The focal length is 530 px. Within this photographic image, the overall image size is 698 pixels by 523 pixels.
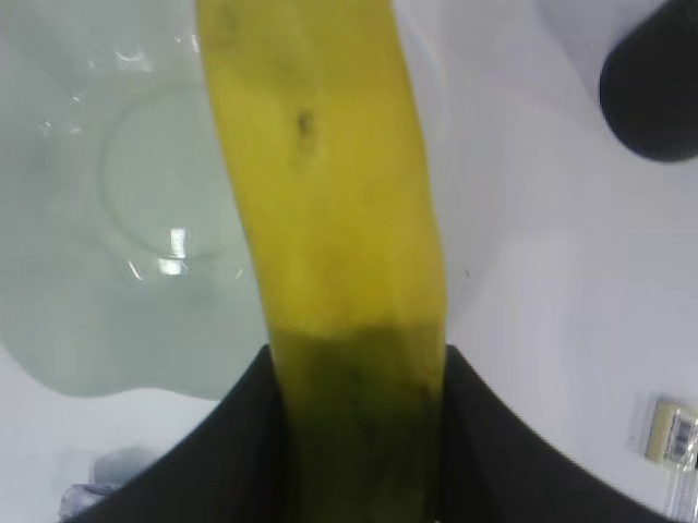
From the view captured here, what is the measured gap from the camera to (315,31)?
73 mm

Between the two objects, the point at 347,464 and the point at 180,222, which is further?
the point at 180,222

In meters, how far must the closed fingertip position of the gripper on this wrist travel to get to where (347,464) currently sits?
0.03

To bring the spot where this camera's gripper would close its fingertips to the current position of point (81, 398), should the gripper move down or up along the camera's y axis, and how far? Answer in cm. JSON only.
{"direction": "down", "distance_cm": 4.4}

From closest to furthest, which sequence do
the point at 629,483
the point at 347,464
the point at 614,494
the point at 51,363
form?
the point at 614,494 → the point at 347,464 → the point at 51,363 → the point at 629,483

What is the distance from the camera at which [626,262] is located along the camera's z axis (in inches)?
11.83

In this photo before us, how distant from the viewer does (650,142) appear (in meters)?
0.30

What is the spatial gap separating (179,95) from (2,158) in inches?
3.56

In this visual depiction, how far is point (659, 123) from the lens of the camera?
28.3 cm

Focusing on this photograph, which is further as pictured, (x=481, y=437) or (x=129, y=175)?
(x=129, y=175)

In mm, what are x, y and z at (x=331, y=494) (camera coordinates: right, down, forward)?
(-3, 42, 90)

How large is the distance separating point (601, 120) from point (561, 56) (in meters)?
0.04

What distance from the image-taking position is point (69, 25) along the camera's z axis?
0.26 m

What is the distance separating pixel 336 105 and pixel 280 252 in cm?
2.3

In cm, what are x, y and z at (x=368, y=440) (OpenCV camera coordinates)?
(0.3, 3.2, 8.6)

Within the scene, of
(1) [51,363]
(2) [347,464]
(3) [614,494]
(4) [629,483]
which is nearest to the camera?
(3) [614,494]

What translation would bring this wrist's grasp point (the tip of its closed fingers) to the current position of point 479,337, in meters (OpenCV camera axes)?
(0.067, 0.019, 0.167)

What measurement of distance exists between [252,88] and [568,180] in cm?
26.4

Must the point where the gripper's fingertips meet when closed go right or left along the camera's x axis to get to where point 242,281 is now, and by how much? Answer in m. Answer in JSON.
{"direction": "left", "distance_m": 0.058}

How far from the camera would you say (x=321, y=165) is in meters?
0.08

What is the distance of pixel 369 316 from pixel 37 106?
0.820ft

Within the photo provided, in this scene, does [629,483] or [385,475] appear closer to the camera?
[385,475]

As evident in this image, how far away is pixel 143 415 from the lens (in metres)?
0.27

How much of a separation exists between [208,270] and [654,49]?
247 millimetres

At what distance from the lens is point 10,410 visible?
26.1 centimetres

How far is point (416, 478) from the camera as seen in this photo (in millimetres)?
89

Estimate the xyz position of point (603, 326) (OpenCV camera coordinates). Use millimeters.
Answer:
(139, 46, 295)
